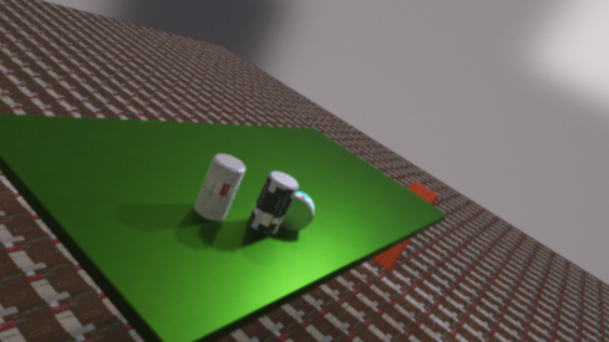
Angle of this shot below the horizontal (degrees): 19
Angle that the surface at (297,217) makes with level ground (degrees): 90
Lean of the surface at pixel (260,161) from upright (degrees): 90
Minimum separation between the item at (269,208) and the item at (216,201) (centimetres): 4.9
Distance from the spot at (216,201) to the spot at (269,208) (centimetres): 10.7
